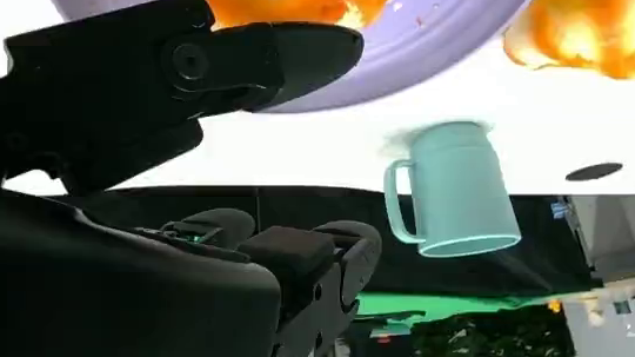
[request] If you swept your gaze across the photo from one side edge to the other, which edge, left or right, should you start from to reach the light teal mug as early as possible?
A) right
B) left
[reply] A)
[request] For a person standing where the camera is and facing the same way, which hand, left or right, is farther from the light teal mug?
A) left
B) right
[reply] A)
